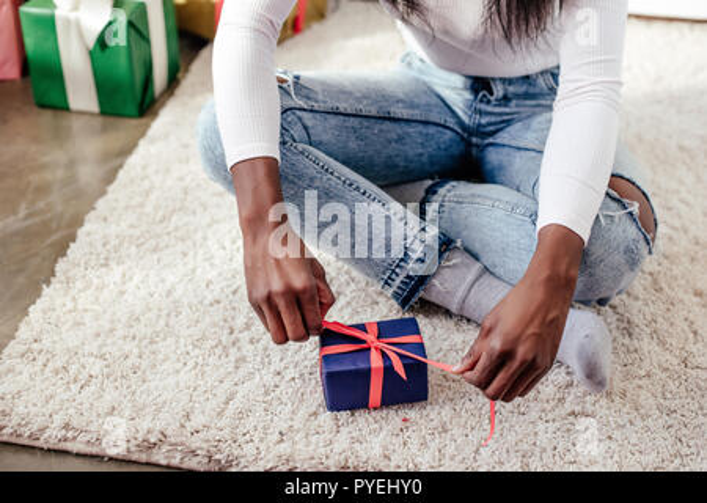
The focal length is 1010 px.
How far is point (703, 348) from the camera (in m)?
1.122
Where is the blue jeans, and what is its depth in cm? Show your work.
Pixel: (450, 153)
Endpoints: (211, 102), (651, 241)
Size in the image = √((651 - 211)² + (241 - 102)²) = 461 px
Actual size ≈ 51.8 cm
Depth = focal length · actual size / size in the image = 1010 · 51.8 / 461 = 113.5 cm
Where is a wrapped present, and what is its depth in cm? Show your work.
Pixel: (373, 363)
Endpoints: (321, 370), (426, 359)
Size in the image = √((426 - 321)² + (370 - 359)²) = 106 px
Actual size ≈ 10.6 cm
Depth = focal length · actual size / size in the image = 1010 · 10.6 / 106 = 101.0 cm
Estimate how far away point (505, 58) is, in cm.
110.9
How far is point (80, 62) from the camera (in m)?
1.477
